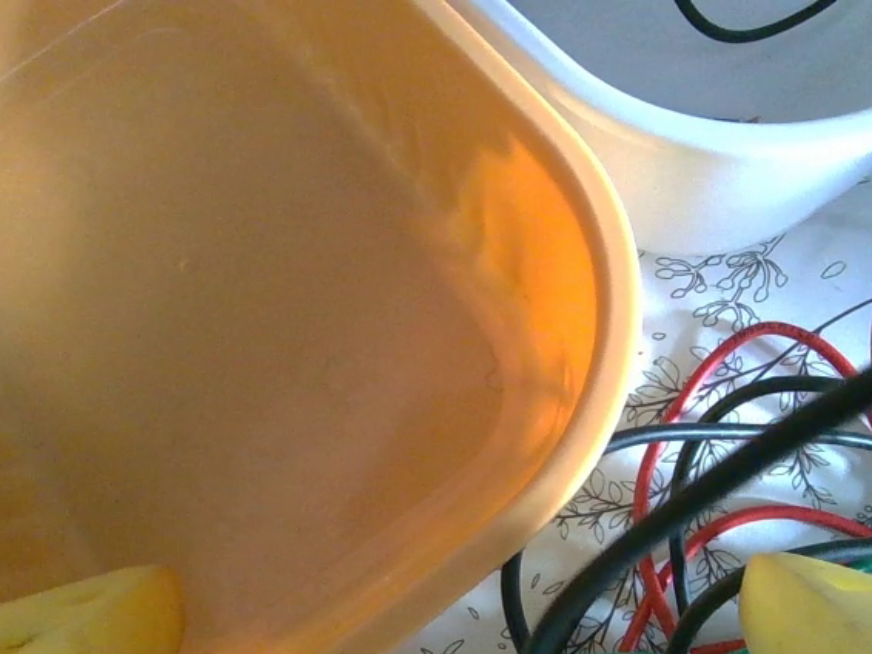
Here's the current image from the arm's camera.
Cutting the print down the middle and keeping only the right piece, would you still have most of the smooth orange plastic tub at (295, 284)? No.
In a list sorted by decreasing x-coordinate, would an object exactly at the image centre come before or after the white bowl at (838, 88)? After.
